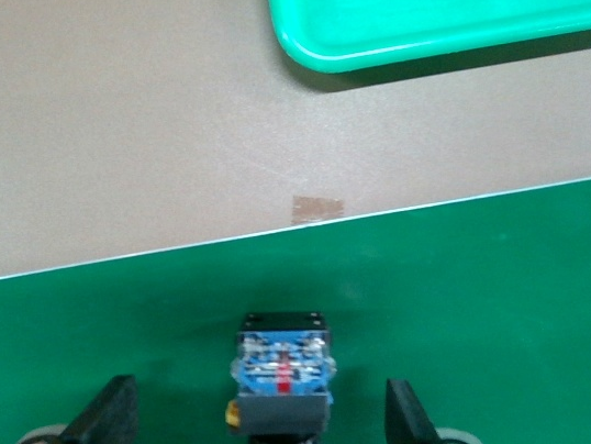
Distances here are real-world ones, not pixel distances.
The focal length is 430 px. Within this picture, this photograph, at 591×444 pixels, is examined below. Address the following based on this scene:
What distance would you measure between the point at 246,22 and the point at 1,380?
0.702 feet

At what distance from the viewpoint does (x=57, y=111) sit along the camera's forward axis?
0.24 metres

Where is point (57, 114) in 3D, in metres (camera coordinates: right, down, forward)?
(-0.136, -0.061, 0.242)

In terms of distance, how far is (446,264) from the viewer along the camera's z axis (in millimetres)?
177

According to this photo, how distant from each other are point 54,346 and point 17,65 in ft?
0.55

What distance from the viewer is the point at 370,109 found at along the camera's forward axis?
0.805 ft

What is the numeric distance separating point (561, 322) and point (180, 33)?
9.49 inches

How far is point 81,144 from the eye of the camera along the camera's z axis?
24.3 cm

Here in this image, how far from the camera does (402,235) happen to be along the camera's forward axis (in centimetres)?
17.6

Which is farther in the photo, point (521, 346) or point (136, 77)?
point (136, 77)

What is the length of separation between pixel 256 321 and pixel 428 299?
7.2cm

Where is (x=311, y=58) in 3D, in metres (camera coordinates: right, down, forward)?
(0.008, -0.083, 0.219)

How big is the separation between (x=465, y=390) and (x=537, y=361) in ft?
0.11

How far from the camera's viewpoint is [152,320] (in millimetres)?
174

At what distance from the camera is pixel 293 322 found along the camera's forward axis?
0.16 metres

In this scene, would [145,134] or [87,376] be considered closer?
[87,376]

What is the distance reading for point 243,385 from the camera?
144 mm

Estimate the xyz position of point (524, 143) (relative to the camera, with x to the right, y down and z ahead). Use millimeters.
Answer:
(133, -46, 248)

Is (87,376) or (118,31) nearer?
(87,376)

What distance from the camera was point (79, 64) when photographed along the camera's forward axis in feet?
0.79

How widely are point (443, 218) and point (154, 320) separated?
127mm
